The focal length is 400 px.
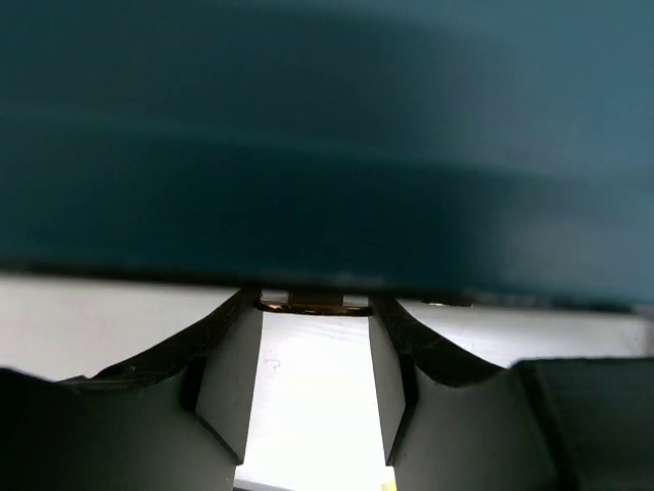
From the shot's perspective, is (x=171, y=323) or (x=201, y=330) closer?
(x=201, y=330)

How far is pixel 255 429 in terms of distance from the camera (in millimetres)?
248

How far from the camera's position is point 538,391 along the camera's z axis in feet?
0.12

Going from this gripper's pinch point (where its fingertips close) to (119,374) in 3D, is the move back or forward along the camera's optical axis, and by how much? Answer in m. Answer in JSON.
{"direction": "back", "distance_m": 0.079}

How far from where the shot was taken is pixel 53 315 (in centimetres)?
23.3

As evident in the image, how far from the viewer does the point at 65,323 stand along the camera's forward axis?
0.23 meters

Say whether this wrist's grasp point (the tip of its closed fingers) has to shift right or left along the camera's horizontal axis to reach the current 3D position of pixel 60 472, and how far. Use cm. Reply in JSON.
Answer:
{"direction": "left", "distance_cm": 2.4}

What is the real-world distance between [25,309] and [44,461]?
0.24m

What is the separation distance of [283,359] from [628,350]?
0.833ft

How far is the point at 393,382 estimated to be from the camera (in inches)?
3.67

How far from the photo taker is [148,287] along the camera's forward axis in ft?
0.80

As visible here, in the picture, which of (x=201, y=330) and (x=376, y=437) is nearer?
(x=201, y=330)

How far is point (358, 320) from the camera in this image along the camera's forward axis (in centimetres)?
26.2

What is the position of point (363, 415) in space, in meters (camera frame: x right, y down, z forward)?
(0.022, 0.107, 0.259)

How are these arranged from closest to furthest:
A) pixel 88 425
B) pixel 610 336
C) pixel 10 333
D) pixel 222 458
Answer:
1. pixel 88 425
2. pixel 222 458
3. pixel 10 333
4. pixel 610 336

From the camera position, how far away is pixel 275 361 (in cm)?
25.2

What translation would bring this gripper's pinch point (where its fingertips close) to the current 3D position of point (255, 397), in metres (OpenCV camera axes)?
(-0.040, 0.075, 0.100)

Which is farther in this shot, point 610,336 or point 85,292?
point 610,336

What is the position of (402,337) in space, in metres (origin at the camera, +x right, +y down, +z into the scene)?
(0.017, 0.020, 0.094)

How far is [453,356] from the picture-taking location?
0.08m

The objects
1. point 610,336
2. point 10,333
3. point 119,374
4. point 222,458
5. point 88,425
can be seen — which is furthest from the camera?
point 610,336

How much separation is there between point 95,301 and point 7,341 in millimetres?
52

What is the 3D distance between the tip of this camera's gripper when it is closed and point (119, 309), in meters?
0.15

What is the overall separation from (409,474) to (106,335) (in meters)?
0.22

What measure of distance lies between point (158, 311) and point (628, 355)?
1.089ft

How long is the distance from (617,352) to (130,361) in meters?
0.33

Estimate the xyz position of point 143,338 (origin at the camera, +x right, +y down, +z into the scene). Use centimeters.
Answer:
(-11.3, 5.3, 24.1)
